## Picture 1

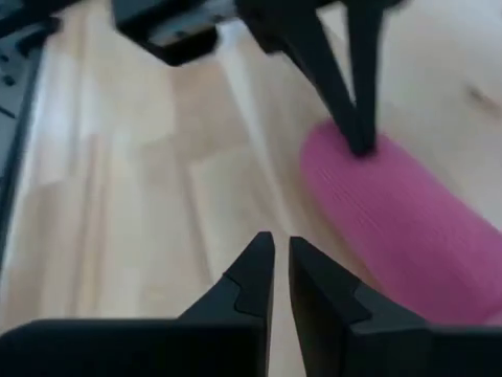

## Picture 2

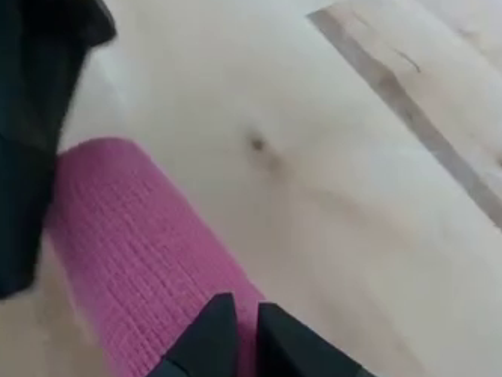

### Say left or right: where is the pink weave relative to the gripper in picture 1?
right

